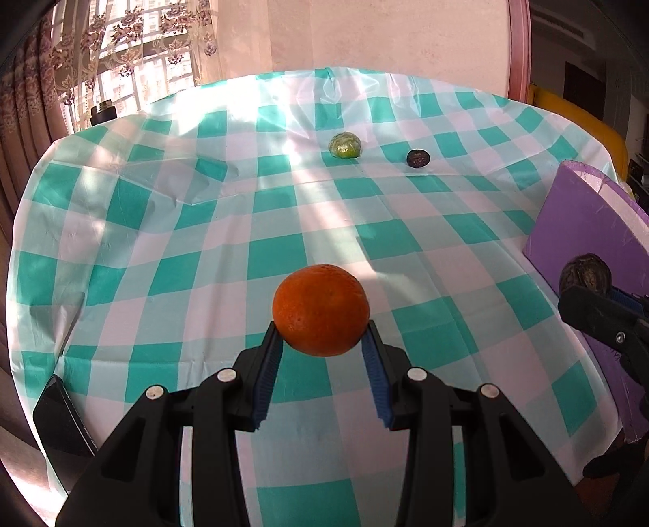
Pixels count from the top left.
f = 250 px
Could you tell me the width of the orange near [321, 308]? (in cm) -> around 4.1 centimetres
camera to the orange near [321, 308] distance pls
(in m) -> around 0.098 metres
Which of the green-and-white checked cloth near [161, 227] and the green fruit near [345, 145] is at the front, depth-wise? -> the green-and-white checked cloth
